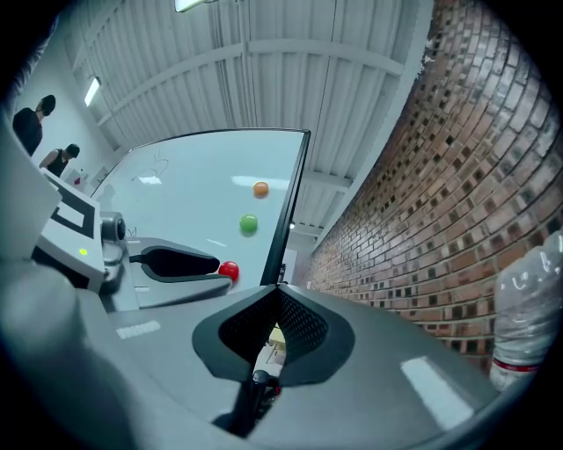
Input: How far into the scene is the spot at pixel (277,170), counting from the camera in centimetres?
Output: 26.9
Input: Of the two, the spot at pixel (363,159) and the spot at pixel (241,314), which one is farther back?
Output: spot at pixel (363,159)
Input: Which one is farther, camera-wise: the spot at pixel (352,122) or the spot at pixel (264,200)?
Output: spot at pixel (352,122)
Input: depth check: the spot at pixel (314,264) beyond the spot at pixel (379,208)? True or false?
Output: true
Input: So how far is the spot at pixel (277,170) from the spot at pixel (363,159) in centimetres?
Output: 172.1
